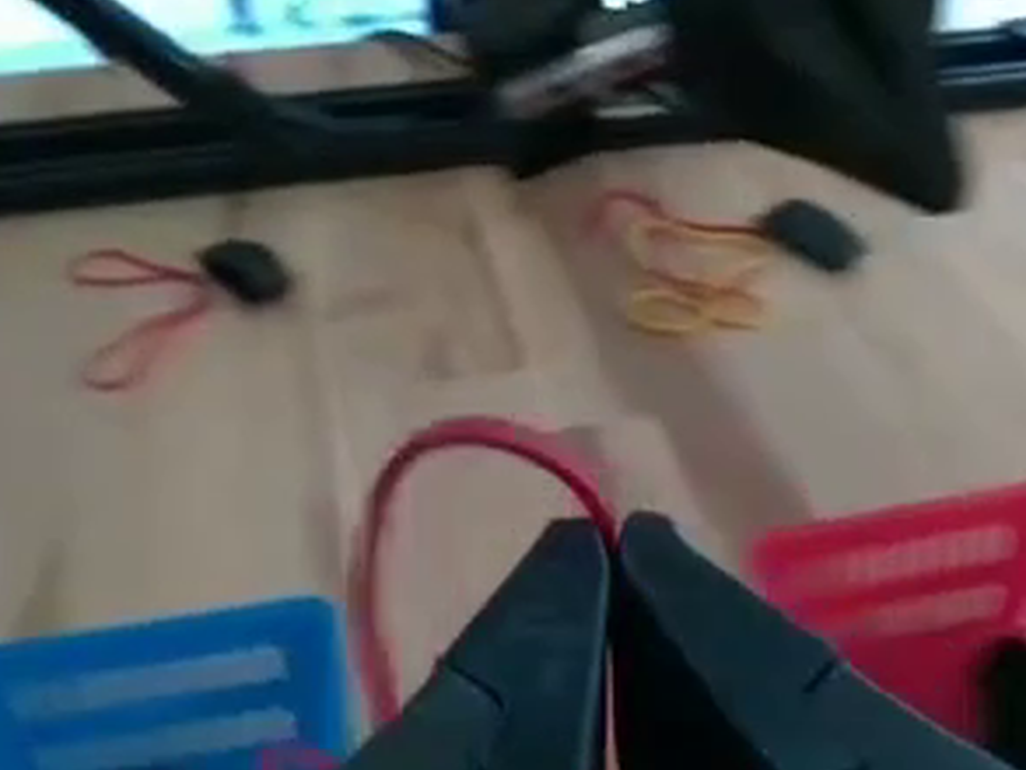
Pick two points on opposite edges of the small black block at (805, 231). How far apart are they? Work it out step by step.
True span ≈ 5.0 cm
Edges: (768, 212), (859, 258)
Span in pixels = sqrt((859 - 768)^2 + (258 - 212)^2) = 102 px
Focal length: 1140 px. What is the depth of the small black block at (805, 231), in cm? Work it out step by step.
Distance from the camera = focal length * true span / span in pixels = 1140 * 5.0 / 102 = 55.9 cm
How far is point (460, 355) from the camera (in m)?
0.505
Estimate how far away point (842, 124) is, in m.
0.276
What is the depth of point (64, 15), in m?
0.551
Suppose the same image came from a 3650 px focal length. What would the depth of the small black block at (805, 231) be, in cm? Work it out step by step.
Distance from the camera = focal length * true span / span in pixels = 3650 * 5.0 / 102 = 178.9 cm
